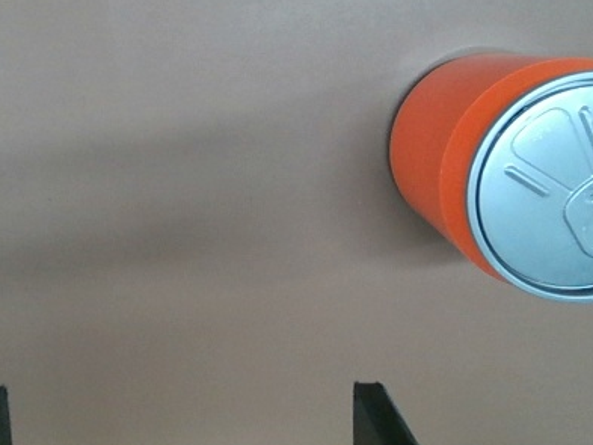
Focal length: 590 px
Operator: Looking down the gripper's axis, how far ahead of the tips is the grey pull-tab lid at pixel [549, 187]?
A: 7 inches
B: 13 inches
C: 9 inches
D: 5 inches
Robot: C: 9 inches
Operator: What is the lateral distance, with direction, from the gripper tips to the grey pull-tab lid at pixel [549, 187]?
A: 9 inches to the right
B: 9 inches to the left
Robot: A: 9 inches to the right
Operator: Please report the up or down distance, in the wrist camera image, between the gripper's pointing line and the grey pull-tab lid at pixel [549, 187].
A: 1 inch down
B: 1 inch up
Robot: B: 1 inch up
